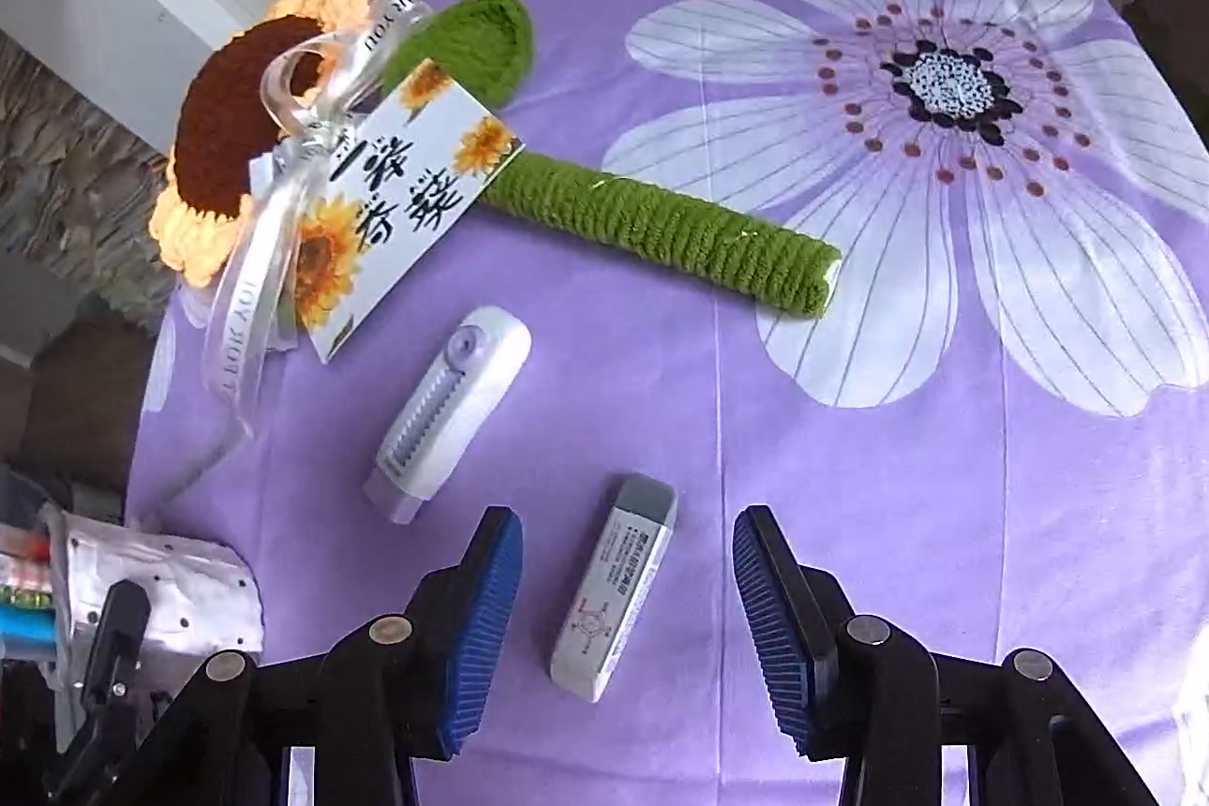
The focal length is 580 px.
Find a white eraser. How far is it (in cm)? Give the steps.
Position in the image: (616, 586)
Opposite edges: (582, 574), (644, 600)
Apparent span = √((644 − 582)² + (600 − 574)²) = 67 px
Actual span ≈ 1.8 cm
Depth = focal length × actual span ÷ apparent span = 580 × 1.8 ÷ 67 = 15.6 cm
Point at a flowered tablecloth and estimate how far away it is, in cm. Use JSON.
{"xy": [914, 574], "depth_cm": 12.6}
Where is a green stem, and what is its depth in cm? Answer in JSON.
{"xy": [661, 228], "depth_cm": 16.1}
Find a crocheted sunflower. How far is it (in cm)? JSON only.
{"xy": [248, 125], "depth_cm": 22.8}
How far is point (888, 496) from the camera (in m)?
0.14
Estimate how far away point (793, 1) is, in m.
0.20
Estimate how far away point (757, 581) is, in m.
0.10
